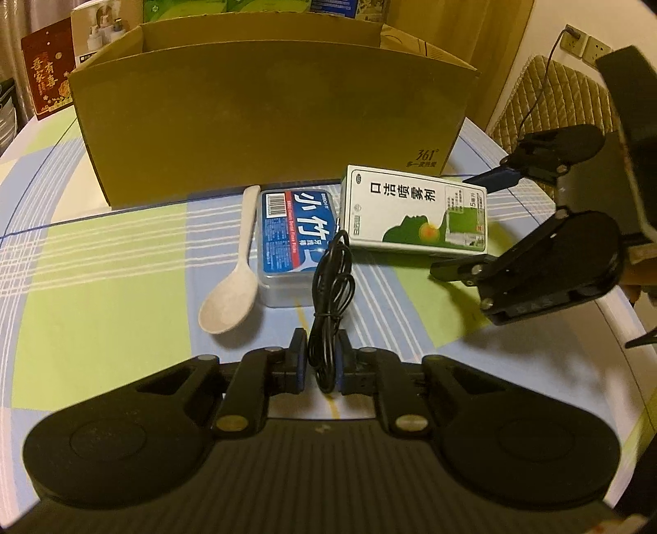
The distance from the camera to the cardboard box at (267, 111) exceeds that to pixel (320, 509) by 16.5 cm.
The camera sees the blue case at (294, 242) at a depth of 18.2 cm.
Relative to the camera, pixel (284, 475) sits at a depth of 4.5 cm.
